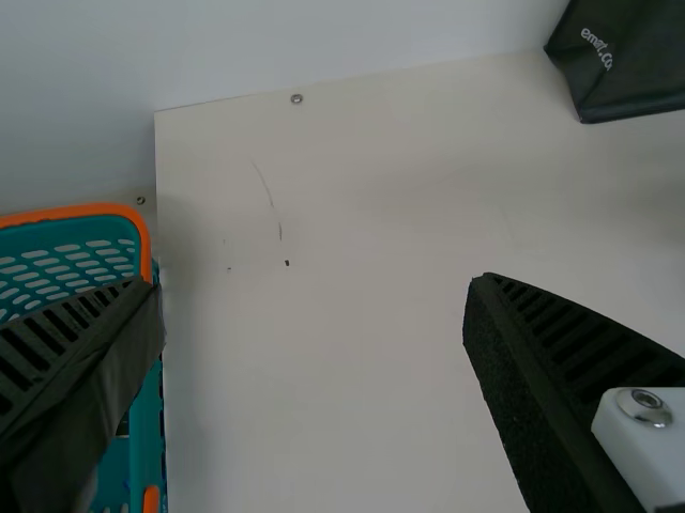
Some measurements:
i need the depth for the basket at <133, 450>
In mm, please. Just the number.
296
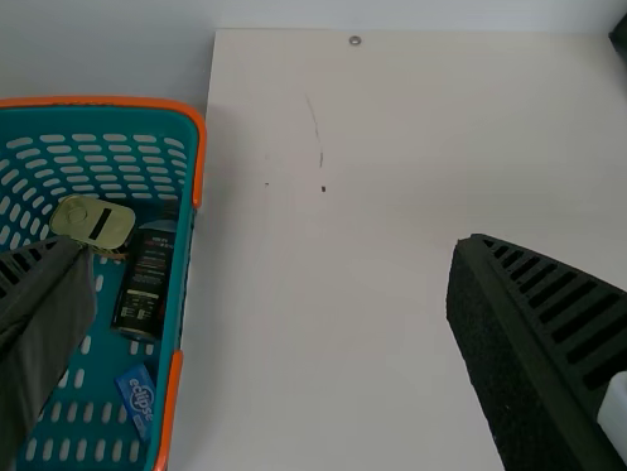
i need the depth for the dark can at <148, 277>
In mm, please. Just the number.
537
